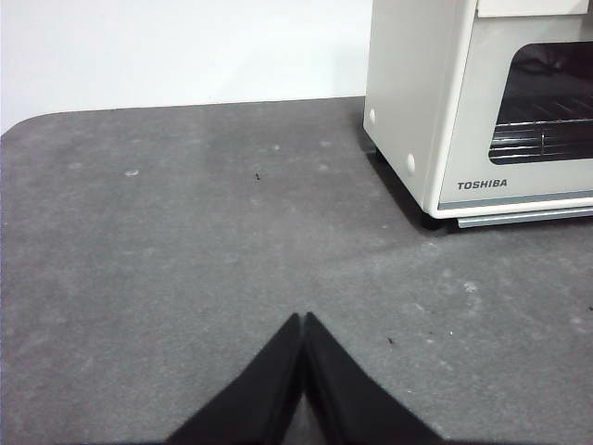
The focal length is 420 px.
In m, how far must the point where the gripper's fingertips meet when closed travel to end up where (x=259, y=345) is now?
0.159

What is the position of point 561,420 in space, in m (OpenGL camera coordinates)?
(0.138, -0.106, -0.226)

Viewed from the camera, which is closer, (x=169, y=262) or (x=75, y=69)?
(x=169, y=262)

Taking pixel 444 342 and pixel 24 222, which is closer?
pixel 444 342

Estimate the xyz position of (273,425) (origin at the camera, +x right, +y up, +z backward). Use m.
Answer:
(-0.006, -0.038, -0.080)

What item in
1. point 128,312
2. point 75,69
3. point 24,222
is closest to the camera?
point 128,312

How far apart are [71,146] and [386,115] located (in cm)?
40.8

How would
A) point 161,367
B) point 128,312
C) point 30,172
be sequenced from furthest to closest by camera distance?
point 30,172 > point 128,312 > point 161,367

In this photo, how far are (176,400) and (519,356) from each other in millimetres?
207

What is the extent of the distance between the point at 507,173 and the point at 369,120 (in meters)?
0.190

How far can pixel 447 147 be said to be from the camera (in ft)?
1.028

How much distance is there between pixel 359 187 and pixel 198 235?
0.176 metres

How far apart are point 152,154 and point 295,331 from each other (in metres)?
0.471

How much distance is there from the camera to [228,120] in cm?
62.9

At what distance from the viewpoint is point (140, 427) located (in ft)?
0.741

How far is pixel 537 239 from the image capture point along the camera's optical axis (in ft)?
1.198

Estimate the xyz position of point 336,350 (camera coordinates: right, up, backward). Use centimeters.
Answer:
(0.7, -2.8, -9.4)

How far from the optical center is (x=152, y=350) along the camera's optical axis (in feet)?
0.881

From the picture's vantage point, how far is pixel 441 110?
0.304 m

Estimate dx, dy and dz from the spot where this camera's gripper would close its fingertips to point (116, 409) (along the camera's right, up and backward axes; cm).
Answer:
(-10.5, -7.4, -11.2)

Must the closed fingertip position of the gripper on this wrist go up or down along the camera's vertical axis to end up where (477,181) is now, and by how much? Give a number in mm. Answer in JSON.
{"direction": "up", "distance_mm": 63}

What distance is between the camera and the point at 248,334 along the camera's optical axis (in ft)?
0.915

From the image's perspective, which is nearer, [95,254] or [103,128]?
[95,254]

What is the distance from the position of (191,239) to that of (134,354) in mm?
125

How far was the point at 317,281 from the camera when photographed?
32.2 centimetres

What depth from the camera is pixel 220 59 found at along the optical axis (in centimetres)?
65.9

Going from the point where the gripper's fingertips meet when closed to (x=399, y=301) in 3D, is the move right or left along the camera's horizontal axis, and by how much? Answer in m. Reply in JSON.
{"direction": "right", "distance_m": 0.068}
